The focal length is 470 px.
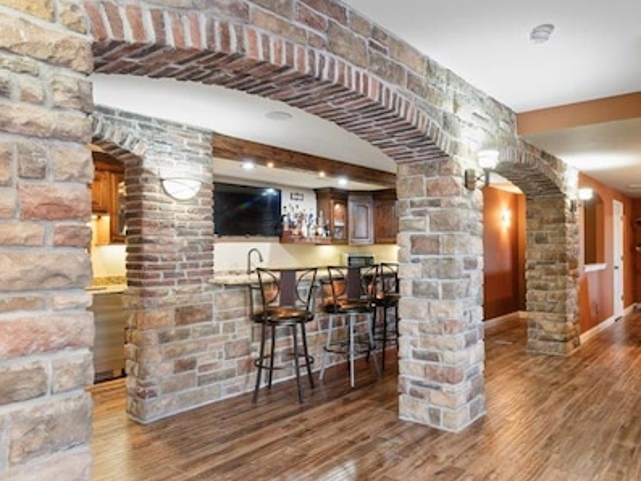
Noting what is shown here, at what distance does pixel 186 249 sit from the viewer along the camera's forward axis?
4136mm

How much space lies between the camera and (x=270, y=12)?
6.81 feet

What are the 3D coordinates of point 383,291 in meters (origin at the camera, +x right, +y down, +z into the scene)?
(0.73, 0.57, 5.29)

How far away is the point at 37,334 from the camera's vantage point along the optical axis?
1457mm

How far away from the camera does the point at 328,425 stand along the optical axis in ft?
11.5

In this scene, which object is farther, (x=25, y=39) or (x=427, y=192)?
(x=427, y=192)

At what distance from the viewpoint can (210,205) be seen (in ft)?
14.1

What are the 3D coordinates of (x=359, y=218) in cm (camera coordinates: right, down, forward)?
(73, -39, 842)

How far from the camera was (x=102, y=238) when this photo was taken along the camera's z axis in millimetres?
5869

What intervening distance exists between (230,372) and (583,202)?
5291mm

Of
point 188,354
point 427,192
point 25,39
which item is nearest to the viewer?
point 25,39

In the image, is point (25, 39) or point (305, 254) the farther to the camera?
point (305, 254)

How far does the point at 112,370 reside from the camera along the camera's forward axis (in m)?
5.26

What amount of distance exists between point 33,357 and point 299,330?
11.6 feet

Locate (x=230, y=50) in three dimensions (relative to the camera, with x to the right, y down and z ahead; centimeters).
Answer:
(-33, -74, 192)

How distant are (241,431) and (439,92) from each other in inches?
108

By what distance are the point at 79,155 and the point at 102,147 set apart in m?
2.54

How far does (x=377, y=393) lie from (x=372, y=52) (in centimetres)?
288

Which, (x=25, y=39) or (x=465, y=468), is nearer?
(x=25, y=39)

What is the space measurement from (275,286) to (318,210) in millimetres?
3835

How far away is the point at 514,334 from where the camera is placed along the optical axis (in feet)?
21.3

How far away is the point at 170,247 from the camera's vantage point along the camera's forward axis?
404 centimetres

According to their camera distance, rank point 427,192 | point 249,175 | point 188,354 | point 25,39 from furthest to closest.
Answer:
point 249,175, point 188,354, point 427,192, point 25,39
